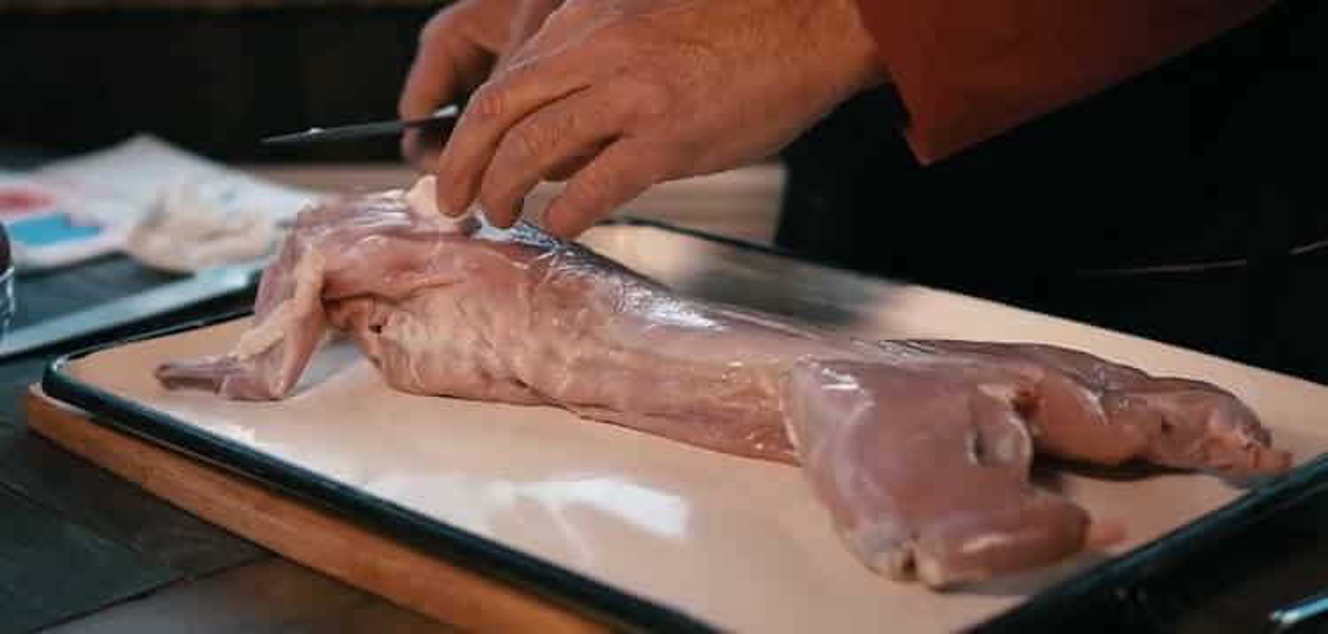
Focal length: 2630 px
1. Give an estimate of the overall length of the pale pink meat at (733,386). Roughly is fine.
44 centimeters or so.
